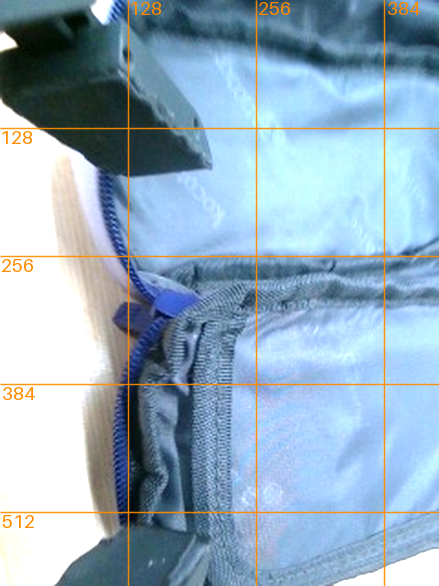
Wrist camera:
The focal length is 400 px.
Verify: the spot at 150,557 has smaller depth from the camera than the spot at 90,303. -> yes
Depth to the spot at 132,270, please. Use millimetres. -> 137 mm
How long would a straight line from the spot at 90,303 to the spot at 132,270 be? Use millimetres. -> 19 mm
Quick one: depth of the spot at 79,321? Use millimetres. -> 135 mm
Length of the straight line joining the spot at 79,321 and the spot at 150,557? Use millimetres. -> 80 mm
